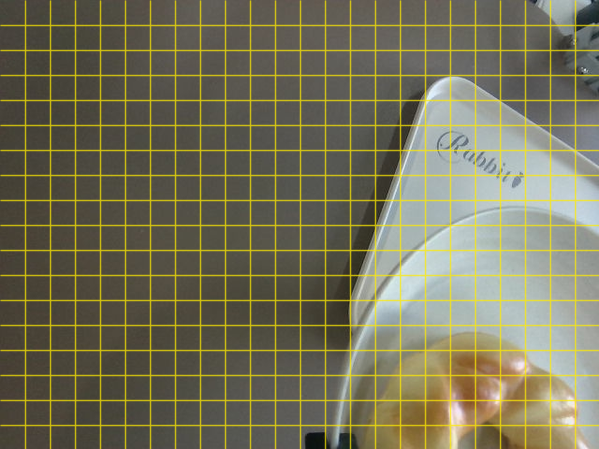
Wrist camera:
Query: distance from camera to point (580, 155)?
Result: ~38.2 centimetres
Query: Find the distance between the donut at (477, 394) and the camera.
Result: ~17.5 centimetres
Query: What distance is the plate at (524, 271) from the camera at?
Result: ~21.5 centimetres
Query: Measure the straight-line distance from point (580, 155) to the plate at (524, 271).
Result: ~23.3 centimetres
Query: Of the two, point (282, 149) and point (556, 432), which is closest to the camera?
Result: Point (556, 432)
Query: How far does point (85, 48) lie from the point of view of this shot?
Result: ~25.7 centimetres
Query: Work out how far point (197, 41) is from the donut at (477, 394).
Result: ~25.5 centimetres
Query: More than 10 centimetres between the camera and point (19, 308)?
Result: Yes
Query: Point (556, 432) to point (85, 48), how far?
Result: ~31.2 centimetres
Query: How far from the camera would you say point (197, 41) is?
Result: ~28.1 centimetres
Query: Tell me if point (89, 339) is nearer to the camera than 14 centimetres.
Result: No
